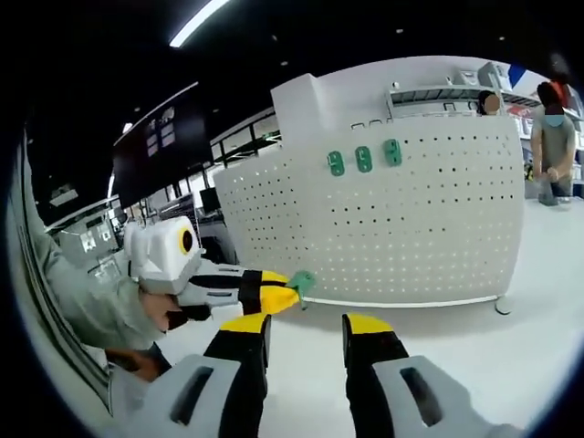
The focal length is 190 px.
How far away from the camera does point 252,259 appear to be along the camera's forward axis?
52.1 cm

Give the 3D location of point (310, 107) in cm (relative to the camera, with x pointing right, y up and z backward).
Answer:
(10.9, 171.6, -246.3)

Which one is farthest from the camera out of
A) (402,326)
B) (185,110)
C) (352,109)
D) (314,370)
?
(352,109)

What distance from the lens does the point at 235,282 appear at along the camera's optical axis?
8.01 inches

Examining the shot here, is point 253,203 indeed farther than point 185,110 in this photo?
No

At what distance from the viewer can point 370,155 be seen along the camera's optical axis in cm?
29.5

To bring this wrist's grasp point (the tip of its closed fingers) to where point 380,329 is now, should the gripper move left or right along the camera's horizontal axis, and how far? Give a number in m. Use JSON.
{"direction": "right", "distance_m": 0.026}

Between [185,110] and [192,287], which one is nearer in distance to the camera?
[192,287]

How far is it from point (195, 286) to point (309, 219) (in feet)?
0.870

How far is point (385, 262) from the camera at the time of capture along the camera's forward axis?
34.7 centimetres

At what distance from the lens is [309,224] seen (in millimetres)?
396

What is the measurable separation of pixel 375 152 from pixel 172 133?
694 mm

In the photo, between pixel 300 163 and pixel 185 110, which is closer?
pixel 300 163

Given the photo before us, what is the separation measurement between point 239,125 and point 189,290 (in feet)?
15.224

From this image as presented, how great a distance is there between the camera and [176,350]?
1.088ft

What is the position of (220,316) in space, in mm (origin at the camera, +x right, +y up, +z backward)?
(-236, -262, -471)

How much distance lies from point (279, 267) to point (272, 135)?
12.479 ft

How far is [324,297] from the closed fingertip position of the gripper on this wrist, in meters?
0.345

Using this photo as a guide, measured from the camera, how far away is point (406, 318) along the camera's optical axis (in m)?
0.325

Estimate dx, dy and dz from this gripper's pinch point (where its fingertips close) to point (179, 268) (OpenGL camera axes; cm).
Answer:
(-12.8, 1.3, -2.5)

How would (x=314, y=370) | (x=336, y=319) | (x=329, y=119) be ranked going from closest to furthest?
(x=314, y=370), (x=336, y=319), (x=329, y=119)

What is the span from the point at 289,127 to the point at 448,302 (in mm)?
2973

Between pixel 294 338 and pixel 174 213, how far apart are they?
74.0 centimetres

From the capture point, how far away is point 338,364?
27.1 centimetres

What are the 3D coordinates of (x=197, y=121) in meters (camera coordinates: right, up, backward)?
(-0.370, 0.359, -0.534)

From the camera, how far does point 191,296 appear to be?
0.157m

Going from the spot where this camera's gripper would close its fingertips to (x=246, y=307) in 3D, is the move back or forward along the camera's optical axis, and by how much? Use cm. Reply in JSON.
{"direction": "forward", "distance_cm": 4.0}
